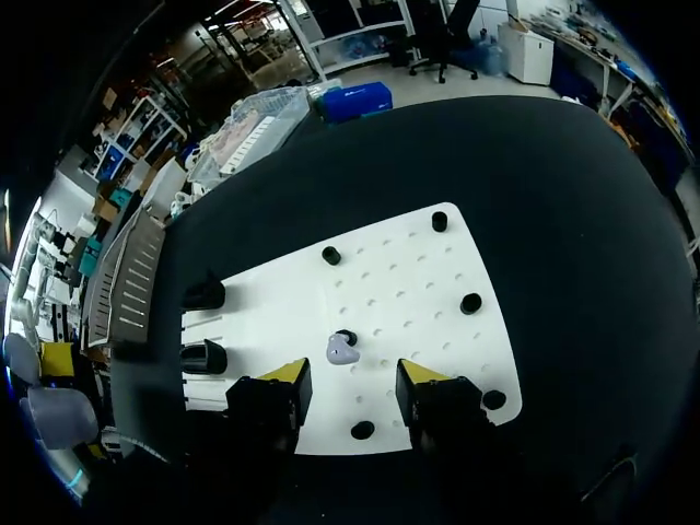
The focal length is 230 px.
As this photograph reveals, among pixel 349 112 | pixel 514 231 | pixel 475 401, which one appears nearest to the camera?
pixel 475 401

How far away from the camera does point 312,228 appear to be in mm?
200

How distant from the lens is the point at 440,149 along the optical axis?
0.625 feet

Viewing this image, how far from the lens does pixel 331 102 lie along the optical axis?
34.95 inches

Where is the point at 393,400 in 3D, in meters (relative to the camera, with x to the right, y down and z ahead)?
(0.023, 0.076, 0.124)

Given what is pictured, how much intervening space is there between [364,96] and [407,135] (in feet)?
3.170

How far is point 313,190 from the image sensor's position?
0.716 feet

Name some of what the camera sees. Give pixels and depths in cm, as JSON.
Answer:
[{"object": "earbud", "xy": [340, 350], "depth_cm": 11.3}, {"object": "board", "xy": [422, 272], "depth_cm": 14.6}]

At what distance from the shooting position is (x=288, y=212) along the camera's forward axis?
21.8cm

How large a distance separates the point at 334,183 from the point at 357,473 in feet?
0.814

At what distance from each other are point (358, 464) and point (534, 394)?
127 mm

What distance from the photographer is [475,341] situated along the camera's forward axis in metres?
0.121

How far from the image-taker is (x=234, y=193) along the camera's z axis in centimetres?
27.2

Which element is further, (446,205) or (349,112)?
(349,112)

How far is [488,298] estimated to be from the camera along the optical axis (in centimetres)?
12.7

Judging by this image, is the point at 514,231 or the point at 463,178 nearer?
the point at 514,231

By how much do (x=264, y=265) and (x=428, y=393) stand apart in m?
0.166

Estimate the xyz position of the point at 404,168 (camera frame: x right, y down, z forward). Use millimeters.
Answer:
(46, -97, 193)
